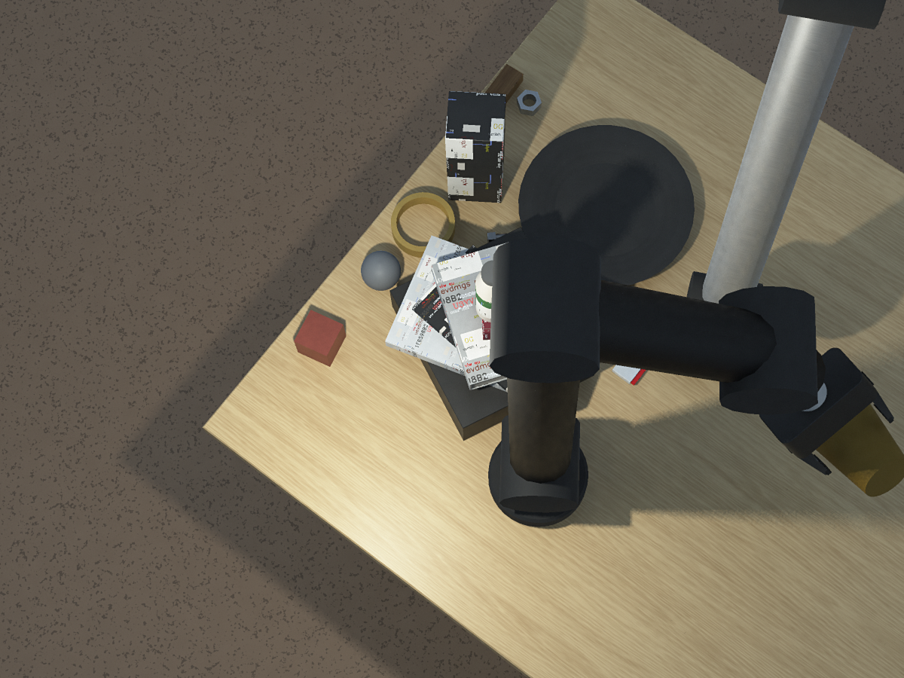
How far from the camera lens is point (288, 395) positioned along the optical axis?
2214 mm

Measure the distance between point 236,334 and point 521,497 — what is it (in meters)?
1.191

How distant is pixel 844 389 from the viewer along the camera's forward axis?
177.4 cm

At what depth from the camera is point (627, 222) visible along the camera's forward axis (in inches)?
89.79

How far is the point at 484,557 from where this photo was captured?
84.17 inches

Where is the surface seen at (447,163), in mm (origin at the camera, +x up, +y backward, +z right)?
(242, -2177, -6)

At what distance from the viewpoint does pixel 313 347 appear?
2.181 metres

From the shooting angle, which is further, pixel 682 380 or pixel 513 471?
pixel 682 380

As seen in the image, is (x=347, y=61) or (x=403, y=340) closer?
(x=403, y=340)

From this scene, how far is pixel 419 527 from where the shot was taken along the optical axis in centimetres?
215.2

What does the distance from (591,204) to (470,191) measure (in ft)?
0.585

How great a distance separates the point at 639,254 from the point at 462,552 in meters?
0.497

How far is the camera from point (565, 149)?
7.566 ft

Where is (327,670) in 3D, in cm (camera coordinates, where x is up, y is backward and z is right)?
(-60.3, -288.1, -22.7)

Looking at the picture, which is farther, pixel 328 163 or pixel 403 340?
pixel 328 163

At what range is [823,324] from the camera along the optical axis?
2232 millimetres

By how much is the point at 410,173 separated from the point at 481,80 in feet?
0.831

